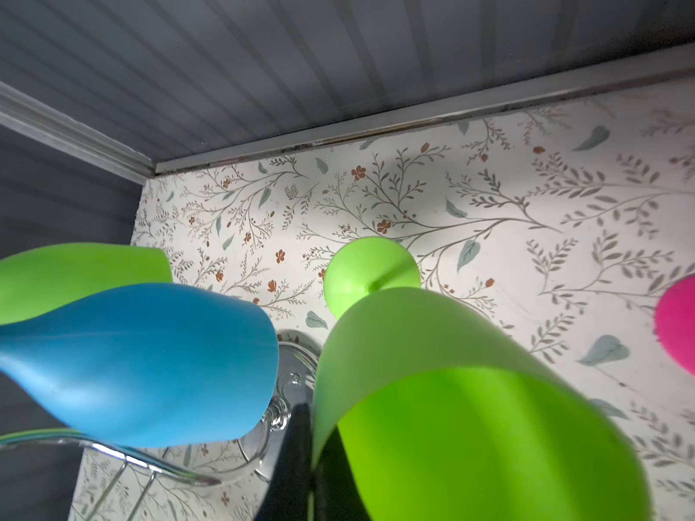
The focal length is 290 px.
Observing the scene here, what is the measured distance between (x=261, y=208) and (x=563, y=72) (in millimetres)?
371

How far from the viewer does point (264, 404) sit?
0.164 metres

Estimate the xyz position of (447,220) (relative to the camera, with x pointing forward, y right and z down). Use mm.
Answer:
(316, 101, -39)

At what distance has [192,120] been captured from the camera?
44.5 centimetres

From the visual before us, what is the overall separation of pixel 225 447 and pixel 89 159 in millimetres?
563

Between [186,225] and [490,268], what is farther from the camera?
[186,225]

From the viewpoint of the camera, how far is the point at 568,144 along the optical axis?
28.6 cm

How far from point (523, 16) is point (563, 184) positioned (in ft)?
0.455

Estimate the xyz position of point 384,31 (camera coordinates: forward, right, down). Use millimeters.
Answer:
(283, 34, -206)

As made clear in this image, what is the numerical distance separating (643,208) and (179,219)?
1.947 ft

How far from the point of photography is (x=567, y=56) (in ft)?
0.995

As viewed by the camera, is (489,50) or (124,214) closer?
(489,50)

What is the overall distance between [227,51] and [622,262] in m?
0.419

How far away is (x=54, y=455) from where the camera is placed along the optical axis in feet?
1.617

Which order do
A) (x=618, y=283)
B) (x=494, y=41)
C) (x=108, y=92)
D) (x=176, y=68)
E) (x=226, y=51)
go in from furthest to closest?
(x=108, y=92), (x=176, y=68), (x=226, y=51), (x=494, y=41), (x=618, y=283)

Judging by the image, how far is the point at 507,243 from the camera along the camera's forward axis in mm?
291

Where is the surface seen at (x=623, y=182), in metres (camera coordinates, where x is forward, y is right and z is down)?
(0.266, 0.222, -0.060)

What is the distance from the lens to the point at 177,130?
0.480 meters

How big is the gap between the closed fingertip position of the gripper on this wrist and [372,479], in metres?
0.046

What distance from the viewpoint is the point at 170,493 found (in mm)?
399

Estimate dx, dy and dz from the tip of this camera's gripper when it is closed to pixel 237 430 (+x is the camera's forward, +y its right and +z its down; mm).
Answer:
(64, -49, 40)

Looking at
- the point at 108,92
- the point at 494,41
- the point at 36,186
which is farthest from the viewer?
the point at 36,186

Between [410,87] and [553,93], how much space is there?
139 millimetres

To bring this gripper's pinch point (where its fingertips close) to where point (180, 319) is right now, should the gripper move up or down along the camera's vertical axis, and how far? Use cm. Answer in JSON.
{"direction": "up", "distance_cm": 2.3}

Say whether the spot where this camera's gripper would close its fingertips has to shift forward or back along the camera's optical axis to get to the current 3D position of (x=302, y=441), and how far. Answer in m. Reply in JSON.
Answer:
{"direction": "back", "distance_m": 0.019}

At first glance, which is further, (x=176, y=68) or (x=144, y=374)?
(x=176, y=68)

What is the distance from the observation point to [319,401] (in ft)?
0.290
